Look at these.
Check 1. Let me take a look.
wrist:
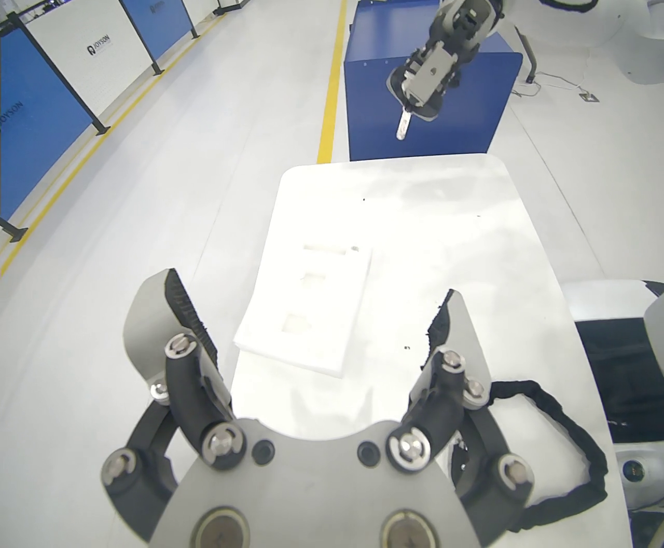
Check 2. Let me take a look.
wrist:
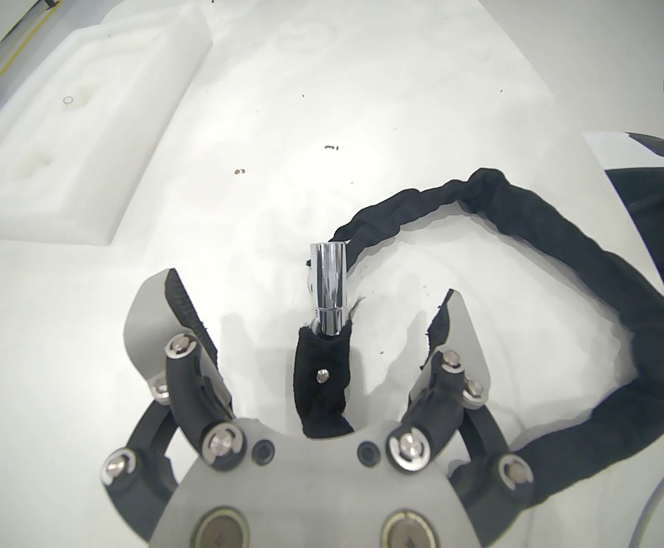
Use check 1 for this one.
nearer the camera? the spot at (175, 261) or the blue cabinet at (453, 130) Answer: The blue cabinet at (453, 130).
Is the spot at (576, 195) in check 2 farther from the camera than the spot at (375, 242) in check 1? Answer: No.
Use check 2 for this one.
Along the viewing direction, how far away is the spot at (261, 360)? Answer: Around 15.3cm.
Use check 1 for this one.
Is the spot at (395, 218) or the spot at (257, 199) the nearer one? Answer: The spot at (395, 218).
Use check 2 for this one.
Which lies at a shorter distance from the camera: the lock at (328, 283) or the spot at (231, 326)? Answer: The lock at (328, 283).
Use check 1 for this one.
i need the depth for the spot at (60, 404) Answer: Around 110.9cm.
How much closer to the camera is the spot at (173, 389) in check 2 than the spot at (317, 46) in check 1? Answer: 265.3cm.
